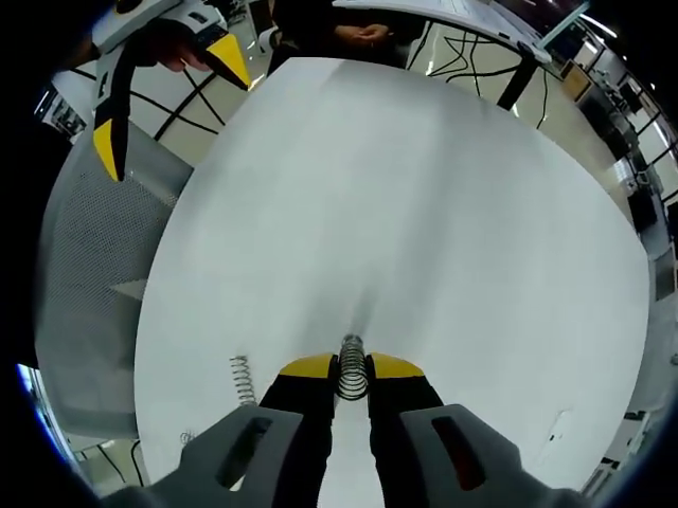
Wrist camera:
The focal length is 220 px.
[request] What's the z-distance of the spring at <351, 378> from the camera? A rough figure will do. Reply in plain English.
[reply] Its depth is about 10 cm.
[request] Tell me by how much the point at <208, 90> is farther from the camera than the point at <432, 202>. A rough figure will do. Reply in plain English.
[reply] by 117 cm
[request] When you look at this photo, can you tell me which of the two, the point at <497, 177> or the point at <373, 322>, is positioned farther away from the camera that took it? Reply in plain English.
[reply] The point at <497, 177>.
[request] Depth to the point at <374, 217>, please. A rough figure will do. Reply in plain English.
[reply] About 20 cm from the camera.
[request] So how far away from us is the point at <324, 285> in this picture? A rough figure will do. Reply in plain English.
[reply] Estimated at 19 cm.
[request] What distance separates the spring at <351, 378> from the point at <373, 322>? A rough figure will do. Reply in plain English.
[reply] Around 8 cm.
